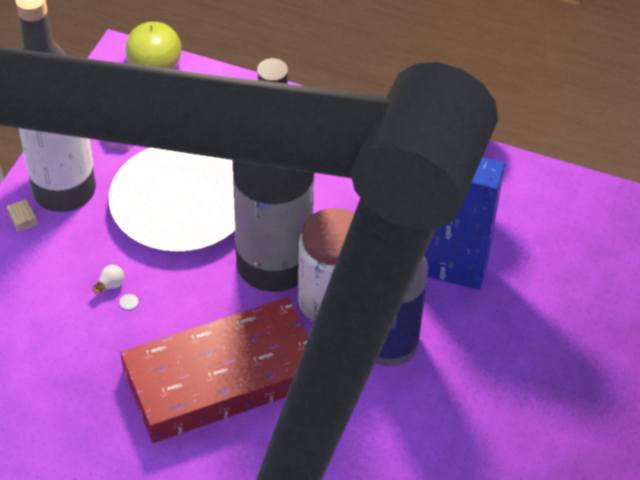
Give me the range from the camera to the bulb at (x=109, y=279). I need it in m.
roughly 1.66 metres
The box at (x=215, y=369) — depth (m)?
roughly 1.57 metres
Could you estimate how far the block at (x=22, y=215) is from the camera (m)?
roughly 1.72 metres
What's the distance from my viewpoint to pixel (x=224, y=310) (m)?
roughly 1.66 metres
What is the depth value of pixel (x=239, y=297) (m)?
roughly 1.67 metres
